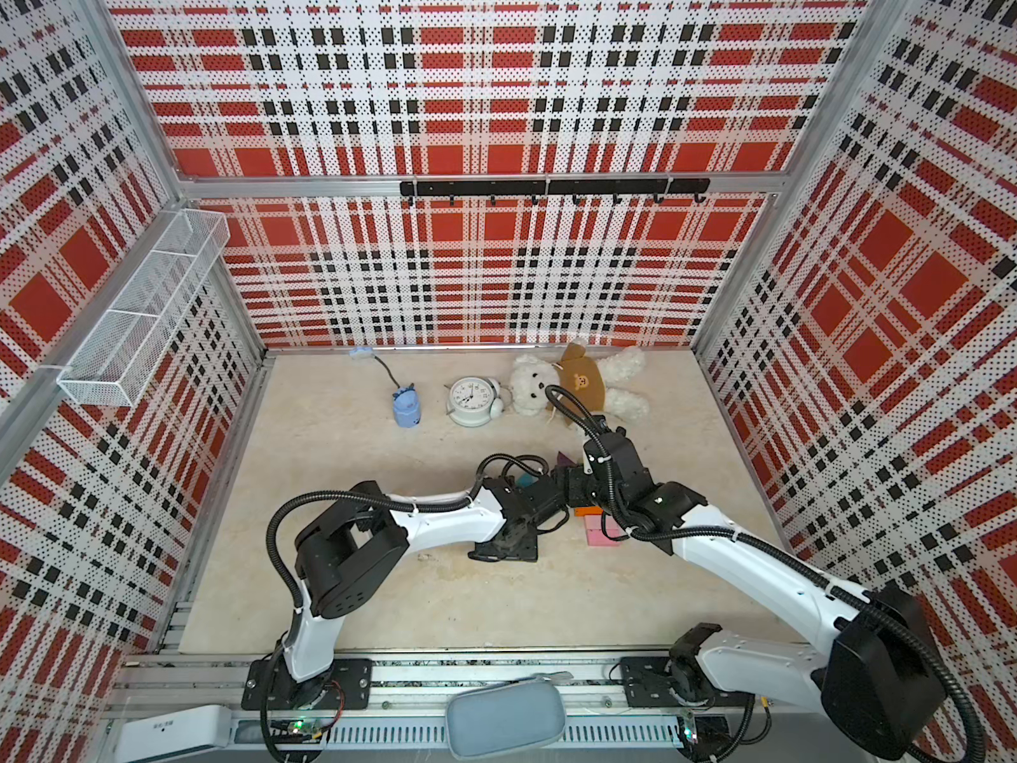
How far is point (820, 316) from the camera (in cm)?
86.5
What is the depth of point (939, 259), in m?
0.648
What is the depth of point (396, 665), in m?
0.780
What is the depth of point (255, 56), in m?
0.759
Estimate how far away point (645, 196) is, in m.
0.955
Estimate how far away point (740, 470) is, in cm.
101.0
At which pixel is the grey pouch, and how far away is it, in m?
(489, 720), 0.692 m
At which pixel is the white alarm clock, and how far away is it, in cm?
(473, 401), 107.2 cm
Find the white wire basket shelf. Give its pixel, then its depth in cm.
(114, 365), 69.3 cm
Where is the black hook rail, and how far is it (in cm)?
(658, 187), 90.5 cm
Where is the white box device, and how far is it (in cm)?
(180, 730), 65.6 cm
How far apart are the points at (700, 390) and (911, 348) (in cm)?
48.1
